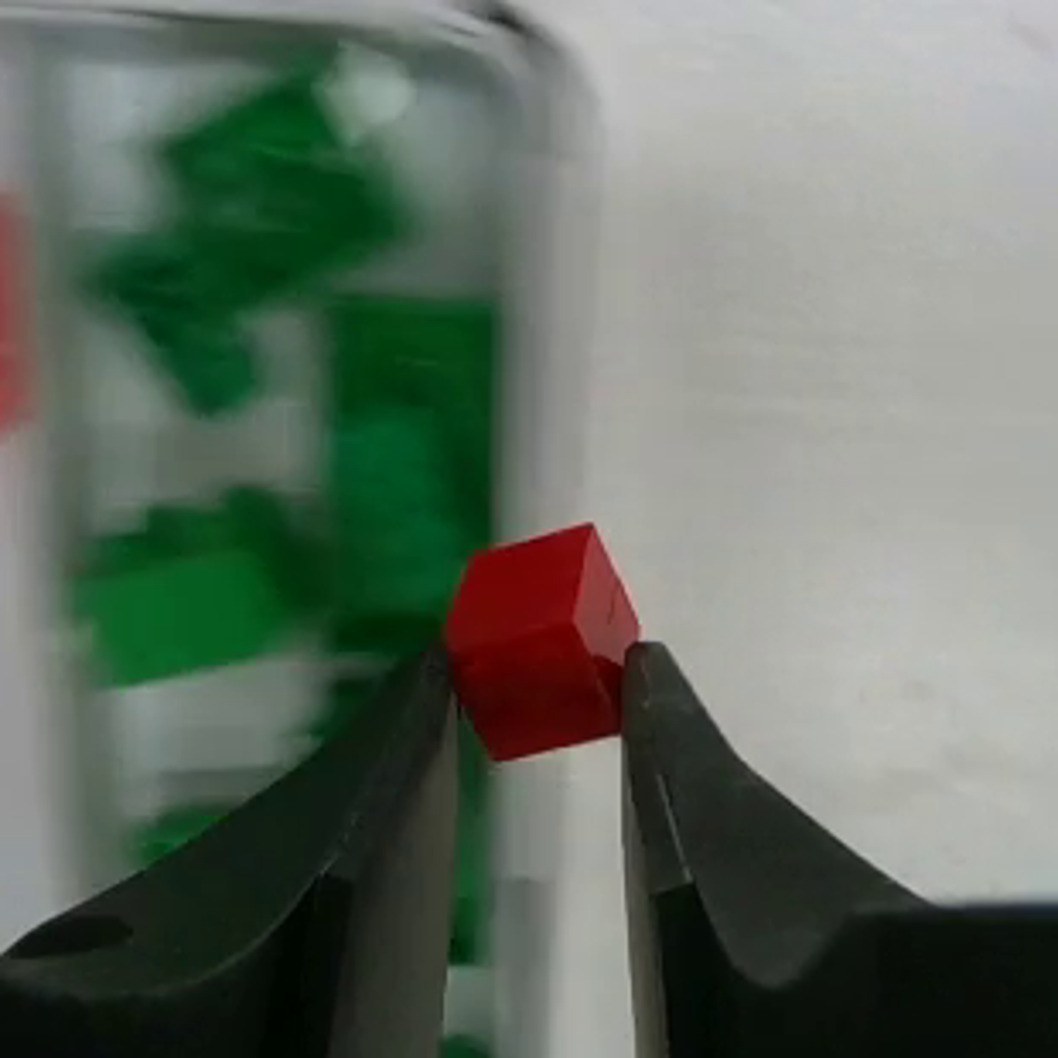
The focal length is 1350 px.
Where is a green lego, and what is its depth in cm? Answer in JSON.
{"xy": [186, 592], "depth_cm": 21.4}
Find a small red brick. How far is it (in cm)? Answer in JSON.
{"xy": [540, 622], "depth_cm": 13.2}
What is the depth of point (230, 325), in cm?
22.0
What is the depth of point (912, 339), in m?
0.241
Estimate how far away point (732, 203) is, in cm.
23.5
